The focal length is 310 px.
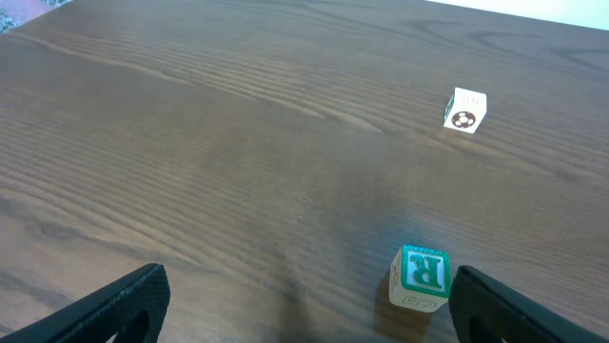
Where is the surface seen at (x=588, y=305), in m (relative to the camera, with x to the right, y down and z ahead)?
(0.192, 0.091, 0.209)

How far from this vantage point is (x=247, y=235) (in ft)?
0.772

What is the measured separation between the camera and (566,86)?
0.370 metres

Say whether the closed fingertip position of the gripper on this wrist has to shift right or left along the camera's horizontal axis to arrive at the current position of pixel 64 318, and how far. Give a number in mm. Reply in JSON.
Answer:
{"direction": "left", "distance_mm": 47}

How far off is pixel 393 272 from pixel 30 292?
24.4 cm

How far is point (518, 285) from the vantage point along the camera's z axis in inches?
8.51

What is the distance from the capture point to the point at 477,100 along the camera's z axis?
29.8cm

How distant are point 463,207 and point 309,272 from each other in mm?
140

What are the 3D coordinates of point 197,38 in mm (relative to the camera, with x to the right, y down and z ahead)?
(-148, -181, 417)

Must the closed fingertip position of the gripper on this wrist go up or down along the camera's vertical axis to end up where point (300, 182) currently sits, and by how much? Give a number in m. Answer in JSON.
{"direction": "up", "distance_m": 0.025}

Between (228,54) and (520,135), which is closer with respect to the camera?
(520,135)

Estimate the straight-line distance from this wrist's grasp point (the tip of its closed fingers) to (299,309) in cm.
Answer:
12.2

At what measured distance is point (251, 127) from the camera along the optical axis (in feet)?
1.016

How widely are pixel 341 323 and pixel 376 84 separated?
0.264m

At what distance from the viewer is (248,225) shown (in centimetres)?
24.1

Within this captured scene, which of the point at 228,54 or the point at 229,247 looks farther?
the point at 228,54

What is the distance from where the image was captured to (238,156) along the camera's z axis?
0.284 meters

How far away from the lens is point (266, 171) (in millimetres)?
275

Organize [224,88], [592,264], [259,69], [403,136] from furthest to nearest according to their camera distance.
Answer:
[259,69] → [224,88] → [403,136] → [592,264]

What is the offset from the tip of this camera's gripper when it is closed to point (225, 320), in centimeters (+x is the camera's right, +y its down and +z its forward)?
(-5.1, 6.2, 10.2)

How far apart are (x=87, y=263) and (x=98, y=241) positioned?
0.056ft

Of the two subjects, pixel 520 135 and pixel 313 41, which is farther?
pixel 313 41

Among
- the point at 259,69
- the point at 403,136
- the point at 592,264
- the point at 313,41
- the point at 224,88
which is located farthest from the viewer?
the point at 313,41

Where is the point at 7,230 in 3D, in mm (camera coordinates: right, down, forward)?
(-228, 44, 233)

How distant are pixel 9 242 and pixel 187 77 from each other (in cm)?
22.5

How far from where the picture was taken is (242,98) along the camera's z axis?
13.30 inches

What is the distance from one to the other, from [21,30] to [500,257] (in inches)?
24.45
